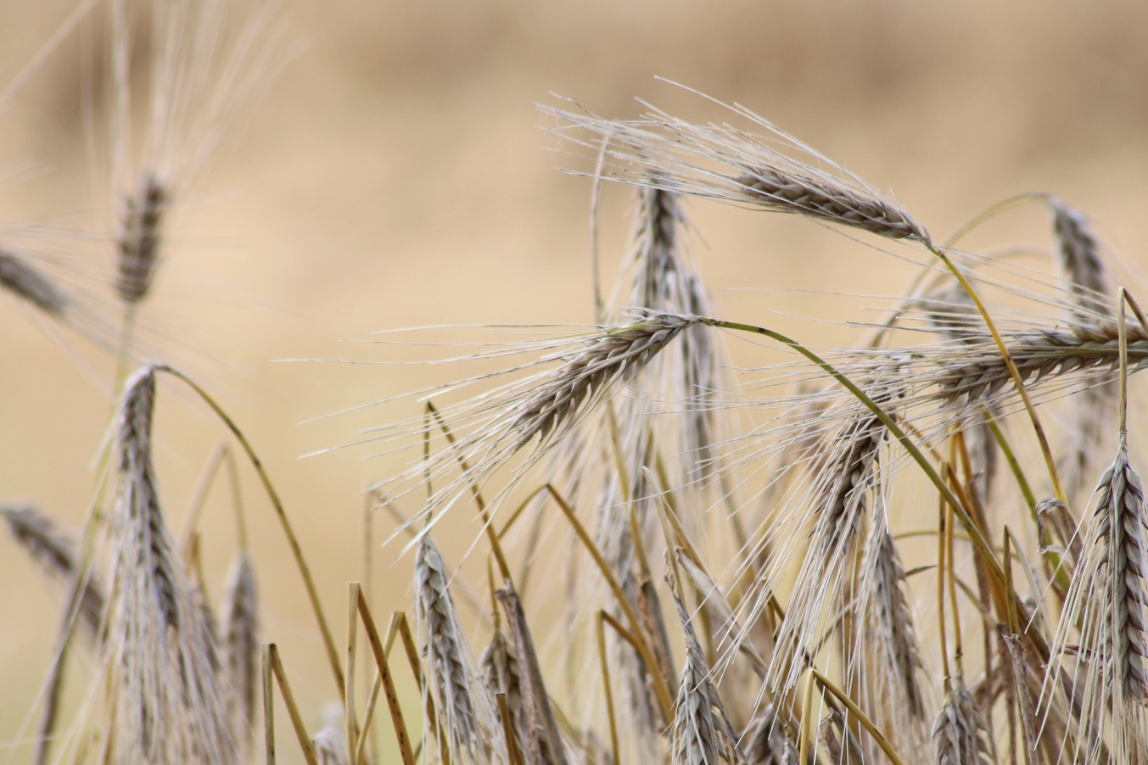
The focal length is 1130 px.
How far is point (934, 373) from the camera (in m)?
0.285
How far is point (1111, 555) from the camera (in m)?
0.260
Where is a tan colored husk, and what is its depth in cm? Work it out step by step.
Location: (243, 639)
Edges: (240, 552), (249, 734)
Size in the image = sqrt((249 - 240)^2 + (734 - 552)^2) = 182 px
Physical size ≈ 6.9 cm
Depth = focal length * physical size / size in the image = 1130 * 6.9 / 182 = 42.8 cm
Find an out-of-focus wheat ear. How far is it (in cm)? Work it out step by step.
Location: (742, 169)
Edges: (546, 108), (926, 232)
Size in the image = sqrt((926 - 546)^2 + (232 - 108)^2) = 400 px
Physical size ≈ 10.4 cm
Depth = focal length * physical size / size in the image = 1130 * 10.4 / 400 = 29.4 cm
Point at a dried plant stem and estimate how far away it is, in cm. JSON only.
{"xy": [65, 643], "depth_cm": 37.2}
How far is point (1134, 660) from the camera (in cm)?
26.3
